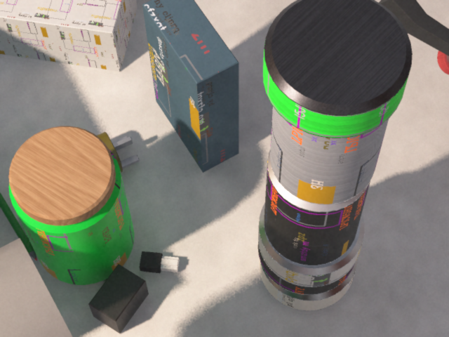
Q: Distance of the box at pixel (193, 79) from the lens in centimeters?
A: About 80.1 centimetres.
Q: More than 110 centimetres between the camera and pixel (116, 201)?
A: No.
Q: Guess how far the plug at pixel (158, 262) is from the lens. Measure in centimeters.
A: About 88.7 centimetres.
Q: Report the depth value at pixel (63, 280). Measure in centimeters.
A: About 88.3 centimetres.
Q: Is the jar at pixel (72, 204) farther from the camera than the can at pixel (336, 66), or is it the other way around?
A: The jar.
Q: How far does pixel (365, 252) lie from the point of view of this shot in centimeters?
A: About 90.2 centimetres.
